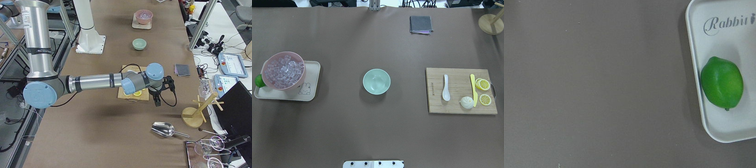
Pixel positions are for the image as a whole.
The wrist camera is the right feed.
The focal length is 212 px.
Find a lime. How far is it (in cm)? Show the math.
Position in the image: (722, 82)
Edges: (712, 103), (732, 62)
Apparent span = √((732 - 712)² + (103 - 62)²) = 46 px
True span ≈ 6.2 cm
Depth = focal length · true span / apparent span = 212 · 6.2 / 46 = 28.6 cm
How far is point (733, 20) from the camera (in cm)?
33.0
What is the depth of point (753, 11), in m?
0.333
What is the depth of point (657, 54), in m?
0.322
